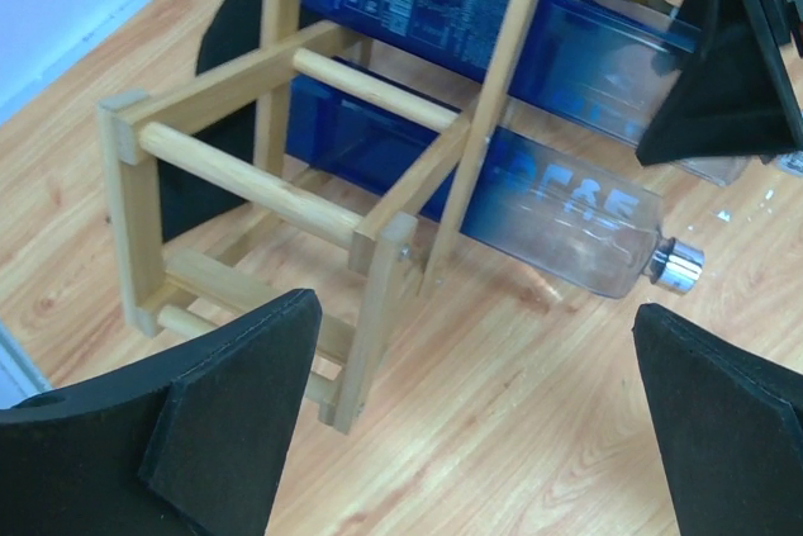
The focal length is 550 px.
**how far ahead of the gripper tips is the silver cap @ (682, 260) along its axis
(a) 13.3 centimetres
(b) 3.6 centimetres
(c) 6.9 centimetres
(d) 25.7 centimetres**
(a) 13.3 centimetres

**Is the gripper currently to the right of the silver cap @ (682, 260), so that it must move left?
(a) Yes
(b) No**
(b) No

